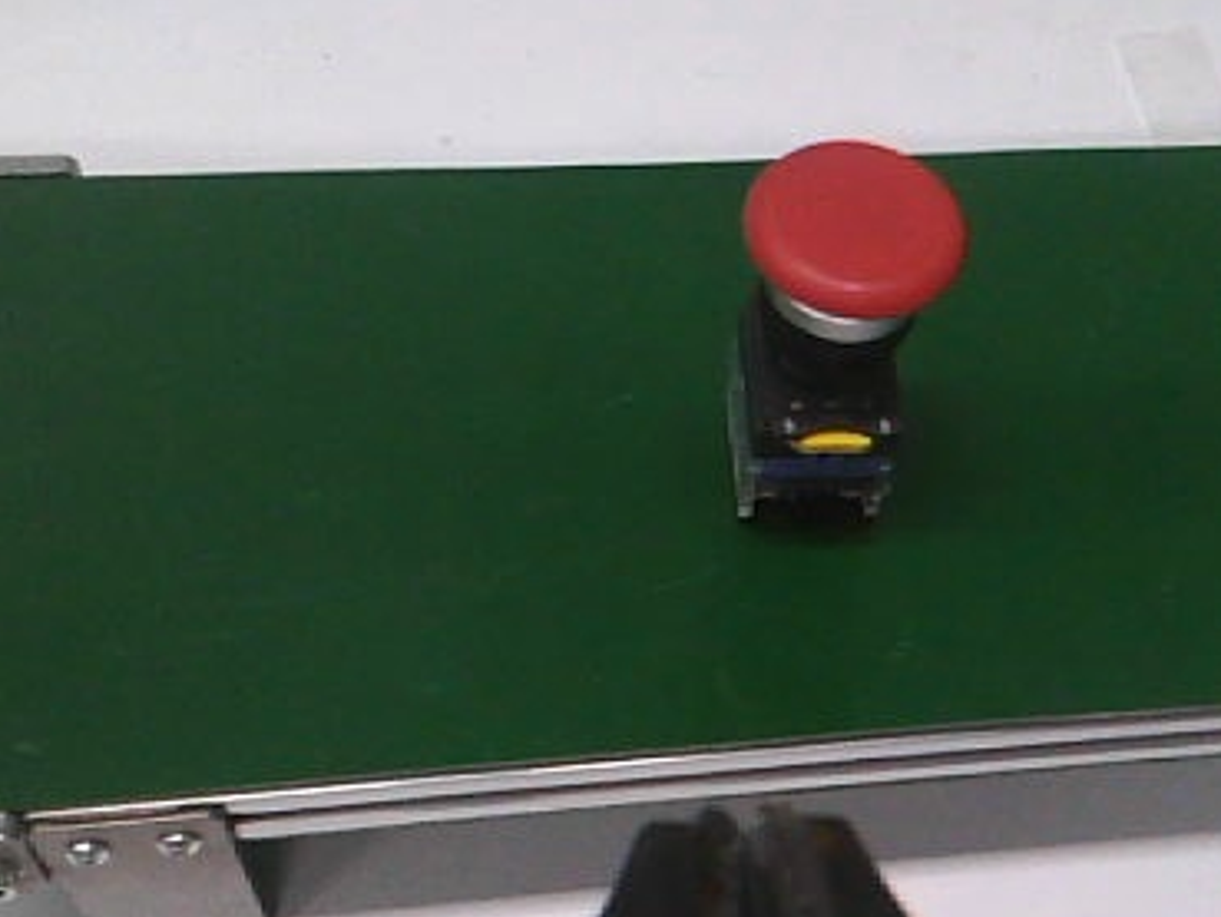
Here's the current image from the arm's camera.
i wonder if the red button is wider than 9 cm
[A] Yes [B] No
[B]
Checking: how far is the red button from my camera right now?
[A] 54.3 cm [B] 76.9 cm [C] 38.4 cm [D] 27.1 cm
[D]
